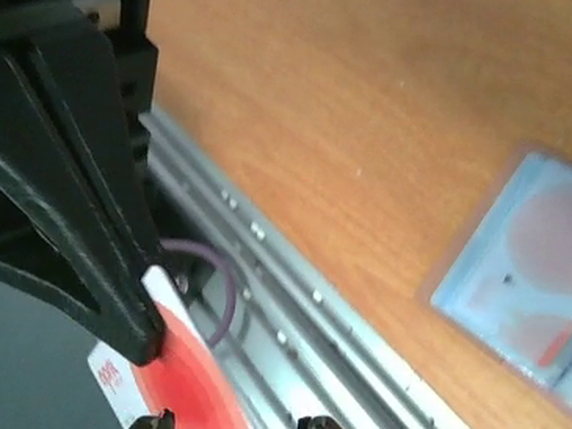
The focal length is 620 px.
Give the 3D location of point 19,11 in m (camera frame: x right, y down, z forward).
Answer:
(-0.066, -0.050, 0.148)

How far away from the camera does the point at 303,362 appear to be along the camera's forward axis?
0.390 meters

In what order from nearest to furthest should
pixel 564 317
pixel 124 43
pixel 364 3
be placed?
pixel 124 43 < pixel 564 317 < pixel 364 3

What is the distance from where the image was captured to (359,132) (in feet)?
1.333

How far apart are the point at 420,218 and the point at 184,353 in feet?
0.837

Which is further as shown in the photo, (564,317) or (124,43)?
(564,317)

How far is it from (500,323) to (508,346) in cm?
1.2

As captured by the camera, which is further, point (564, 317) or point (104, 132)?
point (564, 317)

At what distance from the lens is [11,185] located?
12.9 centimetres

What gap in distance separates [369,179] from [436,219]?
0.177ft

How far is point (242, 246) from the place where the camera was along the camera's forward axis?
0.444m

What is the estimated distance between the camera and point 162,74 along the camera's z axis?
0.552 m

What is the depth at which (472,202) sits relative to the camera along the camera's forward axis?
1.146 feet

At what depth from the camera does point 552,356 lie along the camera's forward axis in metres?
0.297

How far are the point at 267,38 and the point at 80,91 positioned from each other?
0.354 meters

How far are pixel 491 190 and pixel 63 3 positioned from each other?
25.6 cm

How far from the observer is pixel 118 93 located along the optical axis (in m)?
0.148

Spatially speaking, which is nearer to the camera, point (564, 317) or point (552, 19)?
point (564, 317)

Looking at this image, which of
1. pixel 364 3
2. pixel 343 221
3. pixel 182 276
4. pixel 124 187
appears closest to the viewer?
pixel 124 187

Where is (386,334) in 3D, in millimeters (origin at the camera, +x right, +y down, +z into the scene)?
(57, 69, 361)

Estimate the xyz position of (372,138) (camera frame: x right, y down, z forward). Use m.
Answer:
(0.054, -0.048, 0.399)

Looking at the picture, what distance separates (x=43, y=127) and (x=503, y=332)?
9.91 inches

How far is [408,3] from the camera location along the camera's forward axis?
40.7 cm
